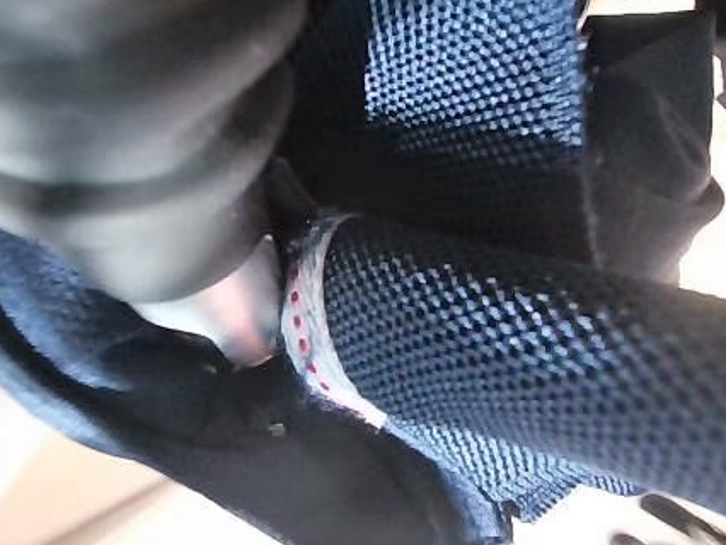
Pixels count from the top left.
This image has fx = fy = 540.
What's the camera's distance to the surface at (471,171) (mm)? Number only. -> 65
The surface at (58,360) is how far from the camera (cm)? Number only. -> 8.0
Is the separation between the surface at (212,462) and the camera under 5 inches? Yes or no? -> yes
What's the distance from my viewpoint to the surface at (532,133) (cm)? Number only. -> 6.1
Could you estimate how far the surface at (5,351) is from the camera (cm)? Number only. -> 7.5
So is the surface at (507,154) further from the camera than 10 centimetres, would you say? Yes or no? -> no
